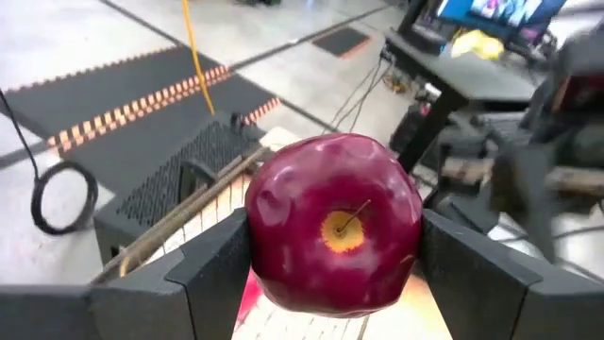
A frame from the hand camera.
Query: Depth to pixel (445,265), please. Give it in inches. Round it. Digits only.
Result: 3
Query: From where this photo was taken, how far away is pixel (433,256)? Give it in inches. Round it. Digits only.
Result: 4
Query: What's the 3D distance pixel (414,254) to pixel (407,15)? Give it in inches. Round it. Digits only.
Result: 48
Query: Pixel (53,97) vs pixel (380,208): how much deeper into the scene is the first? Give it in inches. Round it. Digits only.
Result: 64
Query: camera to pixel (375,276) distance pls
Give it in inches. Round it. Digits only.
Result: 4
Query: Say which is more distant from the camera: pixel (414,254) or pixel (407,15).
Result: pixel (407,15)
